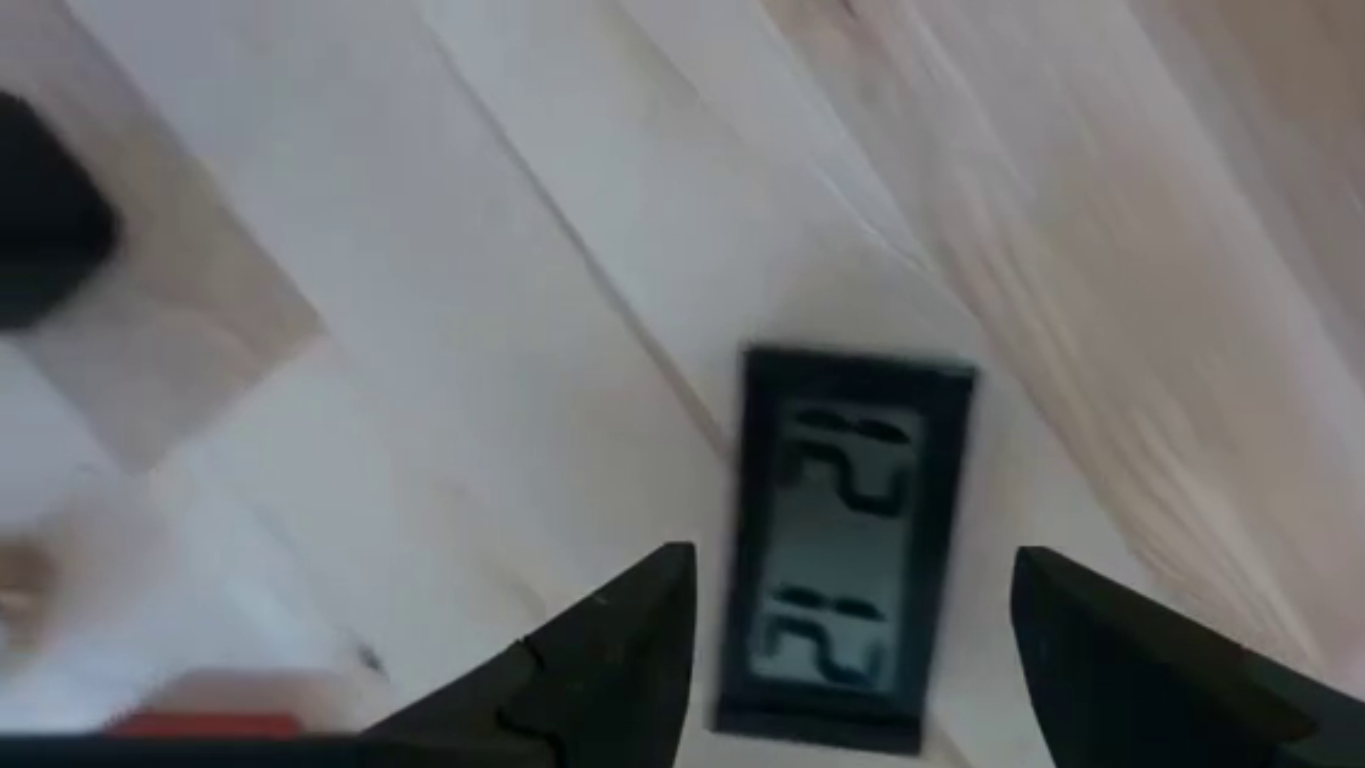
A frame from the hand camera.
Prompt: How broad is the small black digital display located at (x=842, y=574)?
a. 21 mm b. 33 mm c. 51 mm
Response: b. 33 mm

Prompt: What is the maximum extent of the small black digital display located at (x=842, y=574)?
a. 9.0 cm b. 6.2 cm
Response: b. 6.2 cm

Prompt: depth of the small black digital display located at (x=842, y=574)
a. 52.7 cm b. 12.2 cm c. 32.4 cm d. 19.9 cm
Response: b. 12.2 cm

